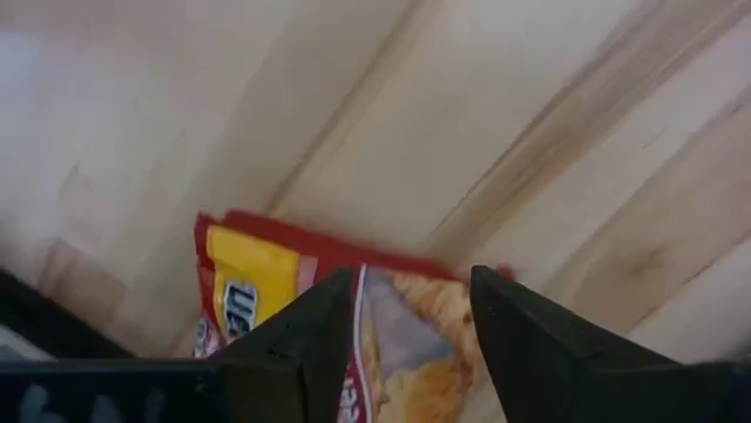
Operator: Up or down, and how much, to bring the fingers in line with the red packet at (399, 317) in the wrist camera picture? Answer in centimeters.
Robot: 2.3 cm down
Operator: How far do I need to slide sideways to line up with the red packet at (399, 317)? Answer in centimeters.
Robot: 0.3 cm left
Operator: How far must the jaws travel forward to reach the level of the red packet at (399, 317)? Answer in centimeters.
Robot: 1.6 cm
